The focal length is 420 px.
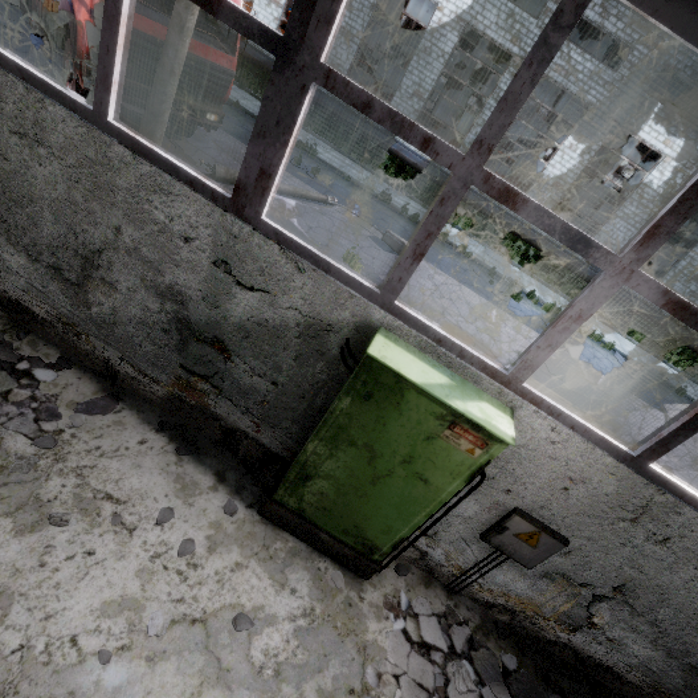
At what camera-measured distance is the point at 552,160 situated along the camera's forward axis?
22.8 metres

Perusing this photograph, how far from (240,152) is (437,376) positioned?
12.2 meters

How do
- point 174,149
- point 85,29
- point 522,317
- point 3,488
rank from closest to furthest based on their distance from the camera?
point 3,488, point 85,29, point 174,149, point 522,317

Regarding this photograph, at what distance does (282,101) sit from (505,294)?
13.5m

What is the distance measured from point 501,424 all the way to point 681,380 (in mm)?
19984

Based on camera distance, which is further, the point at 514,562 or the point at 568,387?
the point at 568,387

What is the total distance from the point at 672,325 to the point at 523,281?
8875 millimetres

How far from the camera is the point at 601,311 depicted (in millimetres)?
20007

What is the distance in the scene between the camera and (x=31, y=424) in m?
4.18

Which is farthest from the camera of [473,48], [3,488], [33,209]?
[473,48]

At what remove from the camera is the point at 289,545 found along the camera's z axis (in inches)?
175

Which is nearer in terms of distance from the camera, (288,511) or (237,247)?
(237,247)

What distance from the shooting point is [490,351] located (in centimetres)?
1099

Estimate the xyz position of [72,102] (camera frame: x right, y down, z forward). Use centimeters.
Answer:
(-227, -202, 361)

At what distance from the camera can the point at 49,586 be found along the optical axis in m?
3.31

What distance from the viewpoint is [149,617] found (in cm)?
344

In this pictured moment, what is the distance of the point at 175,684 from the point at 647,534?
13.9ft

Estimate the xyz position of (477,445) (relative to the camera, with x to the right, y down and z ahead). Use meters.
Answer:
(1.04, 0.78, 3.36)

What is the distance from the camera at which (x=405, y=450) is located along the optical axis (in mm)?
3595

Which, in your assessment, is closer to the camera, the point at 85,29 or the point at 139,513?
the point at 139,513

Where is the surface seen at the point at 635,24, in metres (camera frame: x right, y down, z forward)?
(12.98, -14.64, 19.57)

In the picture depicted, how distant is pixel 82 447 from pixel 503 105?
4.69 metres

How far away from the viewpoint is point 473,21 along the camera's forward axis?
21251mm
